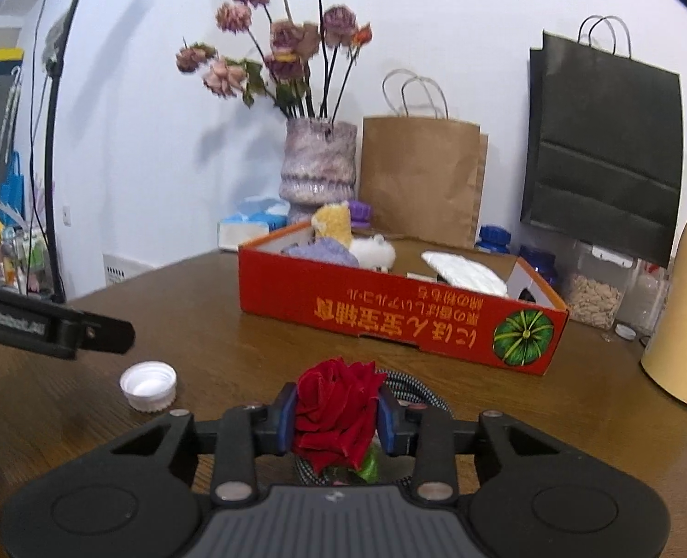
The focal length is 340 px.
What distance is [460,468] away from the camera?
17.2 centimetres

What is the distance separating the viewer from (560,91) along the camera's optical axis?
0.369m

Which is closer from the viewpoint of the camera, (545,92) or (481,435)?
(481,435)

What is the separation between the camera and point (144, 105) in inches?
31.63

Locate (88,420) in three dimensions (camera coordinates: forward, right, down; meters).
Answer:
(0.164, -0.168, 0.089)

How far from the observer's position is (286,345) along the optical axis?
0.296 m

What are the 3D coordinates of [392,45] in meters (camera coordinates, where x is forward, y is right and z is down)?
(0.535, 0.094, -0.447)

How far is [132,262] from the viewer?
0.969 metres

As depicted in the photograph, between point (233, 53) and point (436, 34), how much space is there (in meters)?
0.463

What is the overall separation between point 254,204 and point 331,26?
1.093ft

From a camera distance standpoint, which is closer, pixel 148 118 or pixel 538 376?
pixel 538 376

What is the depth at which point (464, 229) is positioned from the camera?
51.2 cm

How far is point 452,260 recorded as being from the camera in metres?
0.361

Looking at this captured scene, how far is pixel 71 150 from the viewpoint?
1016mm

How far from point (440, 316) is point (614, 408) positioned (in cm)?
20.2

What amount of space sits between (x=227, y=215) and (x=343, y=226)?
41.5cm

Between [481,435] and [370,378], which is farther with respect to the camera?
[370,378]
